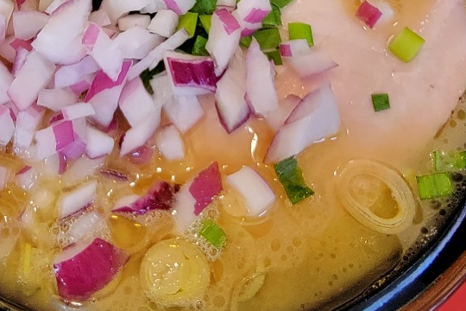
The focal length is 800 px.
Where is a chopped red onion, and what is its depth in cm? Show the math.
Pixel: (305, 124)
Edges: (266, 162), (334, 97)
Span in pixels = √((334 − 266)² + (162 − 97)²) = 94 px
Actual span ≈ 2.5 cm
Depth = focal length × actual span ÷ span in pixels = 800 × 2.5 ÷ 94 = 21.3 cm
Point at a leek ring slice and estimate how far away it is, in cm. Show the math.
Pixel: (373, 192)
Edges: (343, 168), (412, 224)
Span in pixels = √((412 − 343)² + (224 − 168)²) = 89 px
Actual span ≈ 2.3 cm
Depth = focal length × actual span ÷ span in pixels = 800 × 2.3 ÷ 89 = 20.7 cm
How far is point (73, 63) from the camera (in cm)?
21.0
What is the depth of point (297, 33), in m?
0.22
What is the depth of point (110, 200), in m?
0.21
